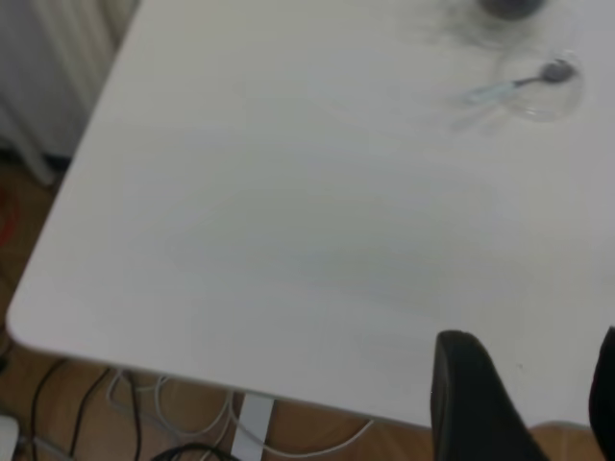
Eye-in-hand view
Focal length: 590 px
[INFO] sensor-to-spoon at (514, 85) distance: 584mm
[INFO] depth of point (1, 353): 1269mm
[INFO] point (248, 215) depth: 531mm
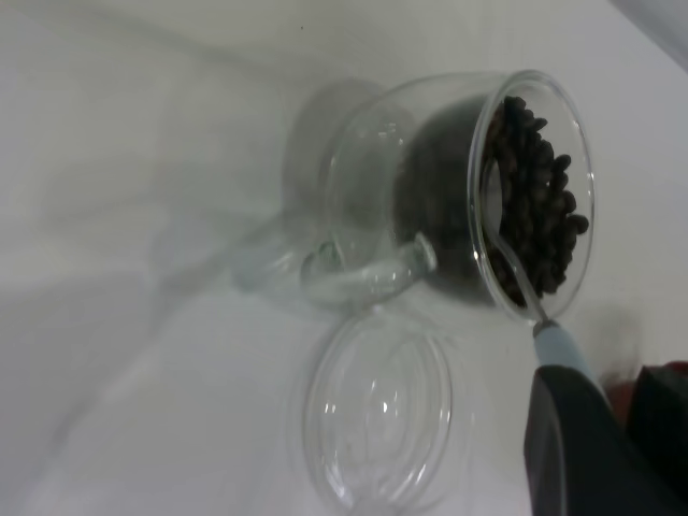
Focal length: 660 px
[INFO] sensor-to-beans at (538, 204) distance: 249mm
[INFO] depth of the coffee cup at (452, 194): 219mm
[INFO] point (221, 388) depth: 234mm
